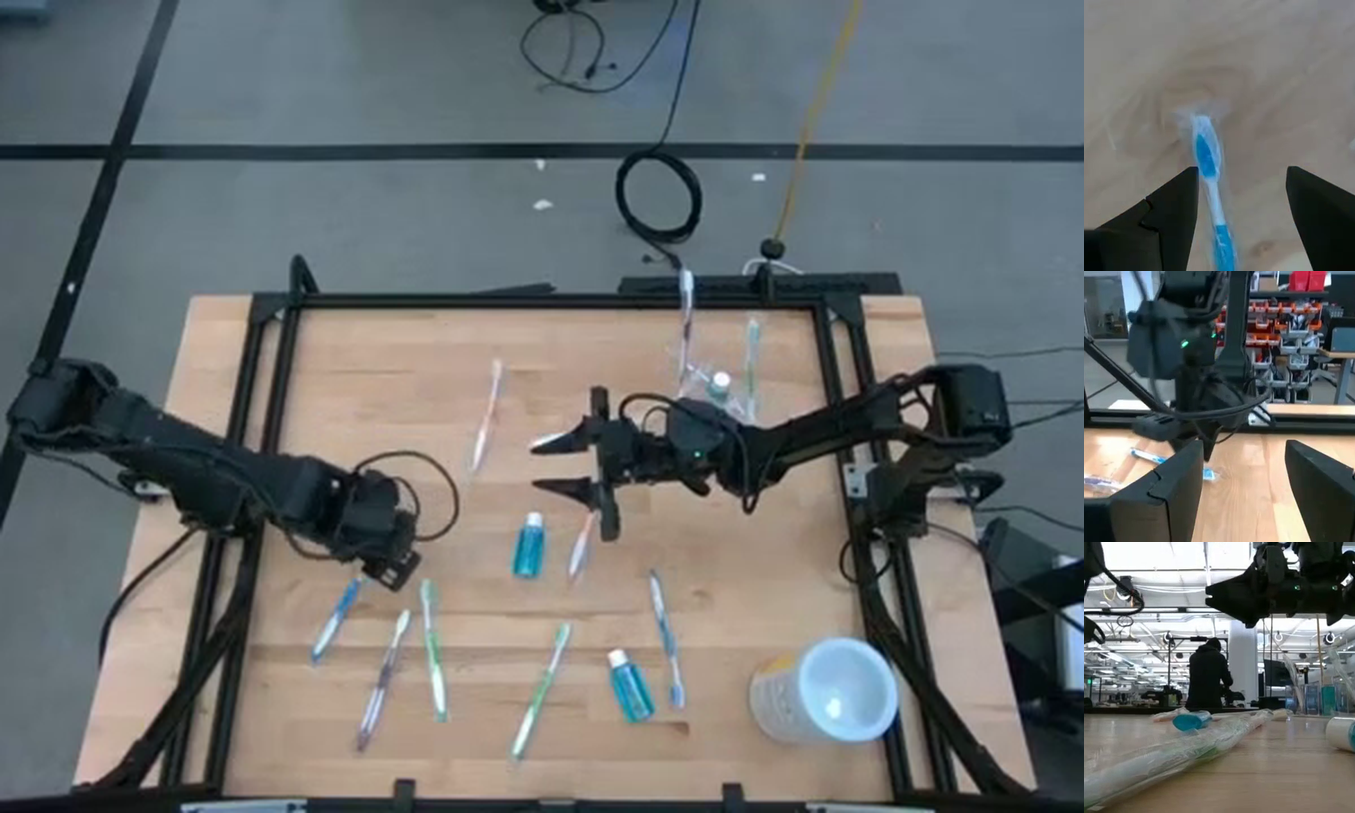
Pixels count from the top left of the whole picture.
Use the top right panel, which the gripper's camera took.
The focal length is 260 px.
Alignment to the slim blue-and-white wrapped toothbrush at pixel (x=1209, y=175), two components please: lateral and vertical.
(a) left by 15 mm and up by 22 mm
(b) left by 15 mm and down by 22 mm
(b)
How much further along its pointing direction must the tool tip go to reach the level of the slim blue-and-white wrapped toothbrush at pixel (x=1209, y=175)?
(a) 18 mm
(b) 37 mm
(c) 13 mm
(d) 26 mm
(b)
